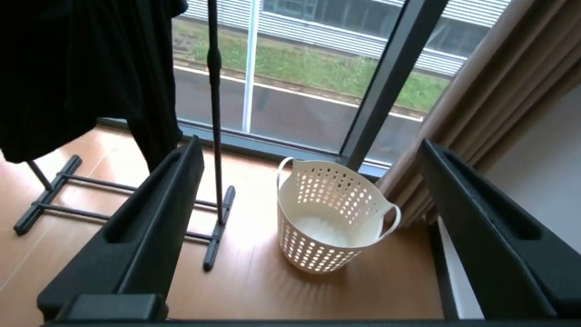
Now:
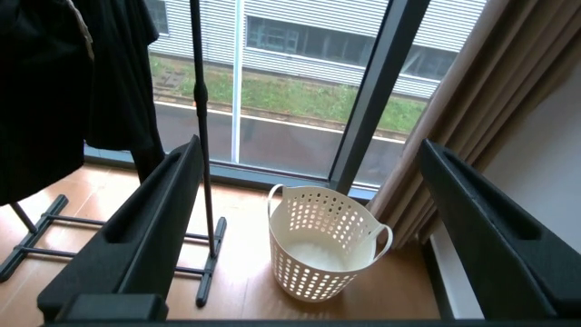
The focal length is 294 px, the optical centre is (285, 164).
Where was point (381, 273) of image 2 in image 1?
[386, 250]
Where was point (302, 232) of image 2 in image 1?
[310, 206]
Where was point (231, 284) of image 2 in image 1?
[237, 251]
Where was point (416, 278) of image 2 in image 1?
[419, 257]
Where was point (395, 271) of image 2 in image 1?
[399, 248]
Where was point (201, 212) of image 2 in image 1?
[210, 180]
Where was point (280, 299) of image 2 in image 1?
[285, 268]
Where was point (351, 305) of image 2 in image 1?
[354, 278]
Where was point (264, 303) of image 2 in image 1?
[269, 271]
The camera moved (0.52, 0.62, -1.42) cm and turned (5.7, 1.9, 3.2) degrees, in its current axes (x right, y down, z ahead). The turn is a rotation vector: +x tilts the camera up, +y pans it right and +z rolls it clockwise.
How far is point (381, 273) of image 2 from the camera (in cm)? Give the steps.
Same point in image 1: (386, 250)
Lens distortion: small
Corrected for the turn = (386, 250) rotated by (-5.7, -1.9, -3.2) degrees = (384, 276)
Parallax in x = 384 − 381 = 3 px, too small to triangulate
Depth ≈ 132.6 cm
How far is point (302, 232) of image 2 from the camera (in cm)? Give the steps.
Same point in image 1: (310, 206)
Lens distortion: small
Corrected for the turn = (310, 206) rotated by (-5.7, -1.9, -3.2) degrees = (304, 235)
Parallax in y = 235 − 232 = 3 px, too small to triangulate
Depth ≈ 134.9 cm
